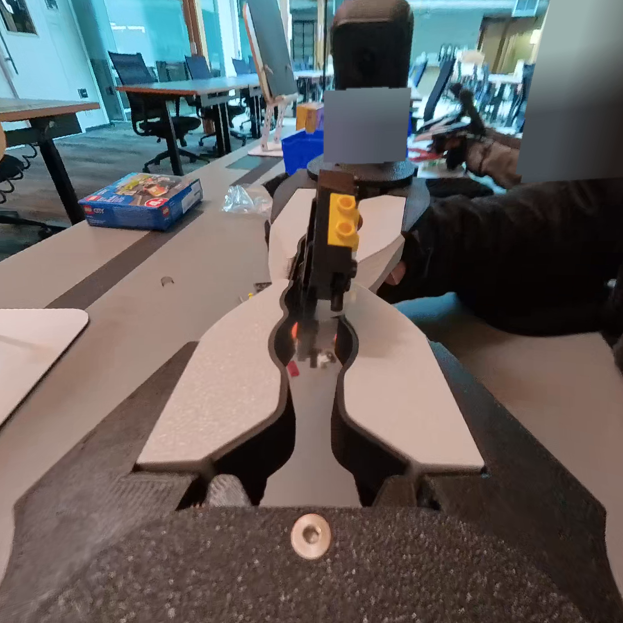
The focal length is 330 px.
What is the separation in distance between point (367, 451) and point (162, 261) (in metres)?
0.471

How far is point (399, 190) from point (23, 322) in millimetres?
399

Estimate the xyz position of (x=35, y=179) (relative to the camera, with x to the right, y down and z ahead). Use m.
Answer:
(-2.671, -1.280, 3.220)

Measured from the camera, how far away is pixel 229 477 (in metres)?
0.060

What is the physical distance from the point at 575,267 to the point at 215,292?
1.327ft

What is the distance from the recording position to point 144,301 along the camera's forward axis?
15.47 inches

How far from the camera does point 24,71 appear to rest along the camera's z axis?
4.250m

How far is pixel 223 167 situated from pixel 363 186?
34.07 inches

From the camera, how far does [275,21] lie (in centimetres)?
104.1

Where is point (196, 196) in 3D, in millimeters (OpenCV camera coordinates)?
(-224, -225, 644)

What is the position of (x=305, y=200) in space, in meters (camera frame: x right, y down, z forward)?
(-0.003, -0.068, 0.199)

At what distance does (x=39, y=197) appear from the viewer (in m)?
2.782

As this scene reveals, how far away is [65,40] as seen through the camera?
15.494 feet

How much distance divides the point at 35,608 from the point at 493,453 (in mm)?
77

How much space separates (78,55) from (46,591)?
7.122m

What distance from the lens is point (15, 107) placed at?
61.85 inches

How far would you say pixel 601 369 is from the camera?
30.7cm

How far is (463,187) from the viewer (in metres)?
0.736
